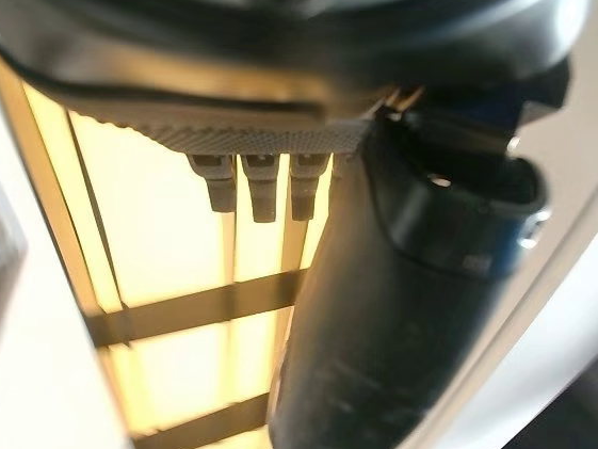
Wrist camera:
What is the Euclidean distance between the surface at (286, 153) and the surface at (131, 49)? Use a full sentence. The segment joining the surface at (286, 153) and the surface at (131, 49) has a length of 4.1 cm.
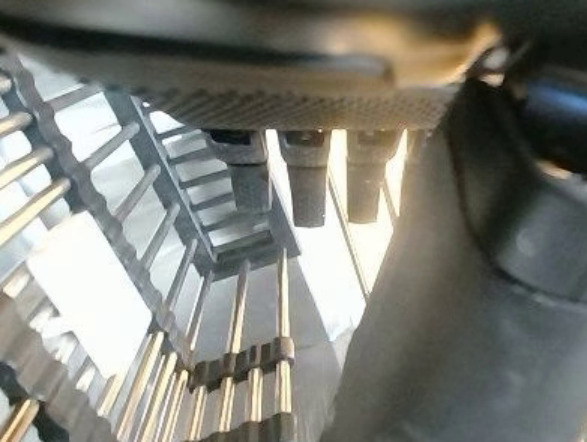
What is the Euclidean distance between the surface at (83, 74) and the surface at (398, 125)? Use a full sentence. The segment joining the surface at (83, 74) and the surface at (398, 125) has a length of 5.0 cm.
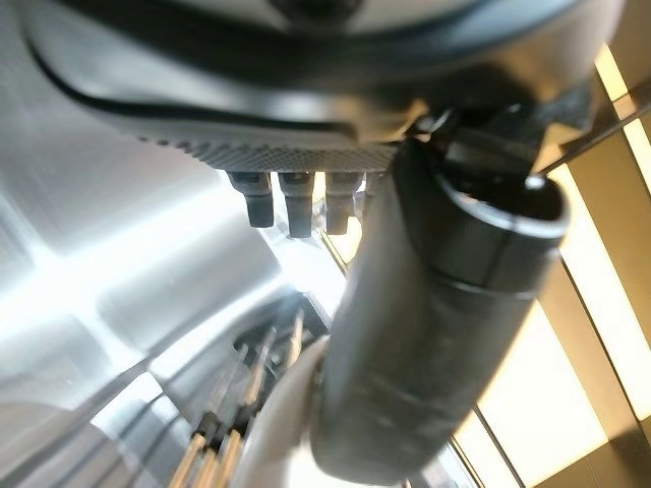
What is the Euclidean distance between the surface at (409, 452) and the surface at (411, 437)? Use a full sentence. The segment joining the surface at (409, 452) and the surface at (411, 437) has a length of 0.7 cm.
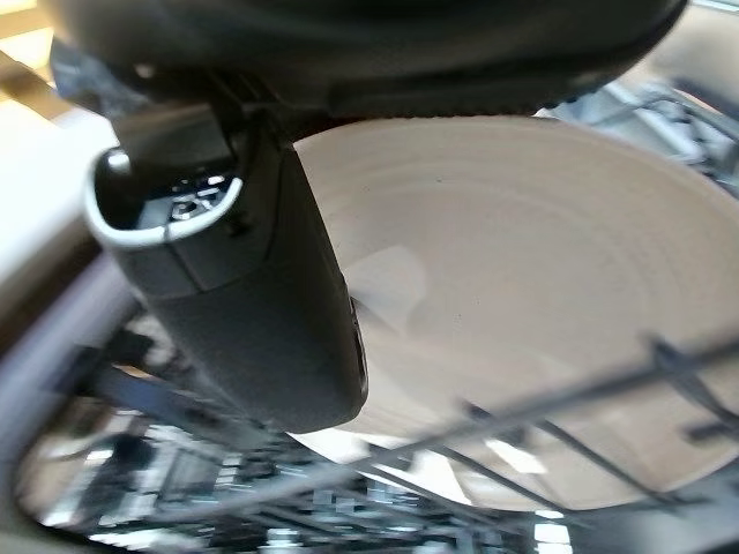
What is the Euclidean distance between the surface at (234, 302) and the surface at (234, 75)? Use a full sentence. The segment joining the surface at (234, 302) and the surface at (234, 75) has a length of 3.3 cm.
